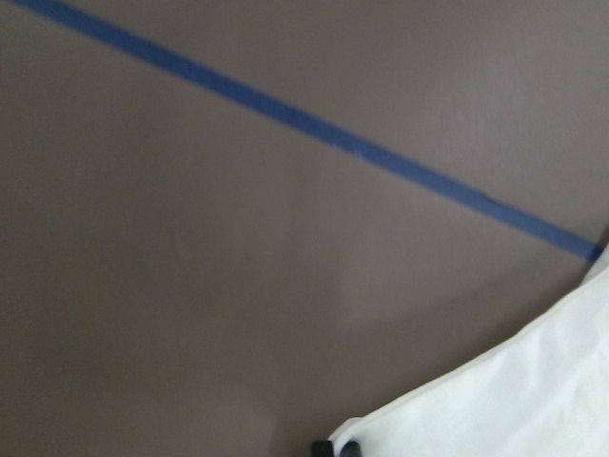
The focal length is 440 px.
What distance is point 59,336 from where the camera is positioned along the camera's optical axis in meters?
0.176

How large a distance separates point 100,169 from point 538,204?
0.209 m

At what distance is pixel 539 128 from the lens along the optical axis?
0.231 metres

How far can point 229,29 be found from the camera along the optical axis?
213 mm

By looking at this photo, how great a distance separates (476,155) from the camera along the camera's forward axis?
8.75 inches

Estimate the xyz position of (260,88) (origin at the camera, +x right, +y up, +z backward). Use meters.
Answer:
(-0.021, 0.068, -0.210)

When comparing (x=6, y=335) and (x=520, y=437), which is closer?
(x=6, y=335)

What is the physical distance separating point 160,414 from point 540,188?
207 mm

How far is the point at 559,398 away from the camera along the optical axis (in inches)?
8.47

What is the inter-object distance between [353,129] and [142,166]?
0.325 feet

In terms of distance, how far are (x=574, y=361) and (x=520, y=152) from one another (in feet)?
0.352

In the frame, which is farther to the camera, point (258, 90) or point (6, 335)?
point (258, 90)

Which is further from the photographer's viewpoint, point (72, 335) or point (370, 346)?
point (370, 346)

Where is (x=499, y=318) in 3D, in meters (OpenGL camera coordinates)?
(0.092, -0.041, -0.210)

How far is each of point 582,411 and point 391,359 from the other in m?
0.105

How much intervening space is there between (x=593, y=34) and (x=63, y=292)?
0.304 metres

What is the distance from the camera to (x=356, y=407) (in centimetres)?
19.2

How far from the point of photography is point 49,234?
0.599ft

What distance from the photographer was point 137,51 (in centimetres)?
20.3

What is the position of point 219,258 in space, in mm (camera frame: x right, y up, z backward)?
(-37, -12, -192)

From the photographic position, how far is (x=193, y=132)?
201 mm
